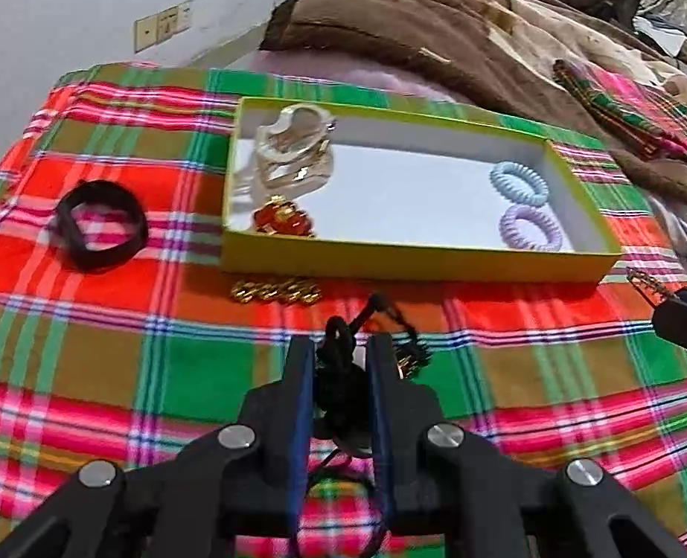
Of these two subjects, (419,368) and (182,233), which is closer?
(419,368)

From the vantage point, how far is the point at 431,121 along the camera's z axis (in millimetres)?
362

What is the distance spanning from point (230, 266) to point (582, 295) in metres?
0.244

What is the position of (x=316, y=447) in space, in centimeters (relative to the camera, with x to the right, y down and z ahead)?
(-1.2, 7.9, 20.3)

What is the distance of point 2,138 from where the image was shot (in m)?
0.712

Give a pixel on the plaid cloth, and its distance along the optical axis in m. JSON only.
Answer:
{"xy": [62, 387], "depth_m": 0.186}

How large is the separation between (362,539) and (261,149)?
0.226 meters

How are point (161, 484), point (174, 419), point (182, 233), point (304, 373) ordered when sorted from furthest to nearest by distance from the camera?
point (182, 233), point (174, 419), point (304, 373), point (161, 484)

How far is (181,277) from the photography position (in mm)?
246

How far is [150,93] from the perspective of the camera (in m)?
0.357

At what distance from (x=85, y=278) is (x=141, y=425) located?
92 millimetres

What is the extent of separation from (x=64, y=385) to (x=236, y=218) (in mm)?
147

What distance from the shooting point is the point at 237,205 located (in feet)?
0.949

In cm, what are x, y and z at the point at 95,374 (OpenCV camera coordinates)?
(-11.9, 4.9, 19.6)

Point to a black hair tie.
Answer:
(342,380)

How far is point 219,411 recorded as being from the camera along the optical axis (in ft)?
0.666

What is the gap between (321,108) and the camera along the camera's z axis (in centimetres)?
34.1

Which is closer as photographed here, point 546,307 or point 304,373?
point 304,373

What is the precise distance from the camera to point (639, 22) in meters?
1.834
